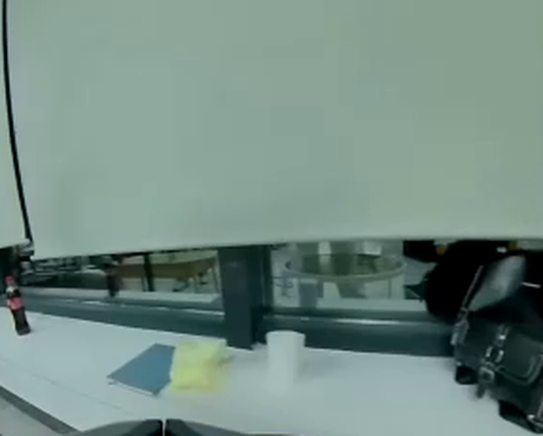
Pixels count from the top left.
Say the depth of pixel (324, 366).
[A] 623 mm
[B] 405 mm
[A]
Along the viewing direction, how far away is pixel (0, 347)?
[A] 652 mm
[B] 945 mm
[A]
quick q: pixel (27, 294) farther from cam than pixel (65, 406)?
[A] Yes
[B] No
[A]
